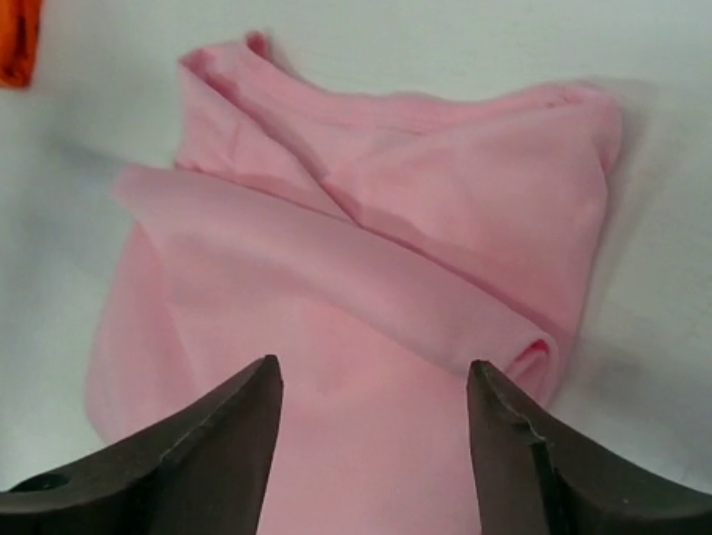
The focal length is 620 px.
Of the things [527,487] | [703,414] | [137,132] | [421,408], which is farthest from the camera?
[137,132]

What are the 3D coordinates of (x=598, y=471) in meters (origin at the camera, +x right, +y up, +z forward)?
(0.033, -0.028, 0.080)

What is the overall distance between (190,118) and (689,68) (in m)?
0.24

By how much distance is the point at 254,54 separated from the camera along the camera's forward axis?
30.4 cm

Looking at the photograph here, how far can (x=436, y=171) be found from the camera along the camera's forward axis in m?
0.23

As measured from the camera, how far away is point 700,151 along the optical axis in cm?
17.4

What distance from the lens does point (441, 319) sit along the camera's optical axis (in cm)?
19.2

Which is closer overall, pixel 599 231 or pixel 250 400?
pixel 250 400

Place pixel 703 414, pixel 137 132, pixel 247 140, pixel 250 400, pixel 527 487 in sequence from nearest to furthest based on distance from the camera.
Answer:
pixel 527 487, pixel 250 400, pixel 703 414, pixel 247 140, pixel 137 132

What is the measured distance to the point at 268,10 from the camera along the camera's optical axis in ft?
1.05

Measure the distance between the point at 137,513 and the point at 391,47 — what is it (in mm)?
228

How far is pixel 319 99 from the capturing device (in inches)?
11.25

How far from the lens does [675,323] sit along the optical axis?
174 mm

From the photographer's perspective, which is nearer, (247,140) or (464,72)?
(464,72)

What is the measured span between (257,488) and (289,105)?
20.8cm

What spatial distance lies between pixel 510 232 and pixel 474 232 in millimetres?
15

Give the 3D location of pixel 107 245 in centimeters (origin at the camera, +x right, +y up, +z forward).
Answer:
(-16.6, 1.4, 42.4)

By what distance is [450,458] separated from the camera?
209 mm

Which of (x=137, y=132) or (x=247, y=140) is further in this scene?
(x=137, y=132)

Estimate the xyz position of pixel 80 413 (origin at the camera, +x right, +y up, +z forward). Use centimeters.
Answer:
(-19.2, -10.2, 43.6)

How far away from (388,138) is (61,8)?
0.37m

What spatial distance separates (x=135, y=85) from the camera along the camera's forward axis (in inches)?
16.17

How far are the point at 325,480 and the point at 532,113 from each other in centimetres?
15.9
